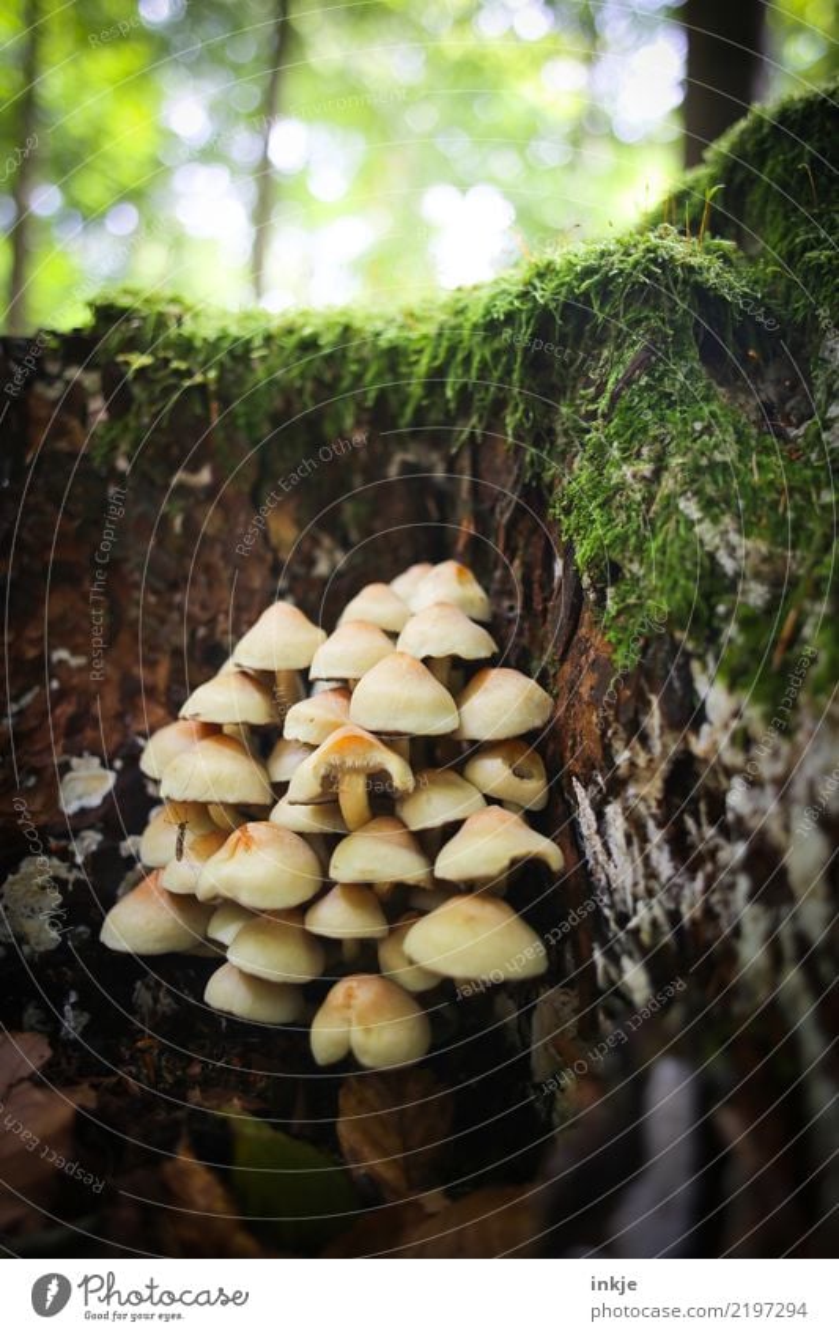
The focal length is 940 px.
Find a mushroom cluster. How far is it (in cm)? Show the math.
Location: (348, 817)
Edge pixels: (263, 1020), (457, 562)
Size in the image = sqrt((457 - 263)**2 + (1020 - 562)**2) = 497 px
Real size ~ 14.8 cm
Distance = focal length * real size / size in the image = 940 * 14.8 / 497 = 28.0 cm
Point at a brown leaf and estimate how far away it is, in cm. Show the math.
Location: (395, 1130)
Edge pixels: (384, 1072), (408, 1195)
Size in the image = sqrt((408 - 384)**2 + (1195 - 1072)**2) = 125 px
Real size ~ 3.4 cm
Distance = focal length * real size / size in the image = 940 * 3.4 / 125 = 25.6 cm
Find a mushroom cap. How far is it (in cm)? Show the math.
Location: (476, 941)
Edge pixels: (406, 933), (545, 952)
Size in the image = sqrt((545 - 406)**2 + (952 - 933)**2) = 140 px
Real size ~ 3.7 cm
Distance = focal length * real size / size in the image = 940 * 3.7 / 140 = 24.8 cm
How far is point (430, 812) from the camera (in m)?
0.27
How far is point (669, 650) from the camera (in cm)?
24.6
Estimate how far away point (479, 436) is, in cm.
35.1
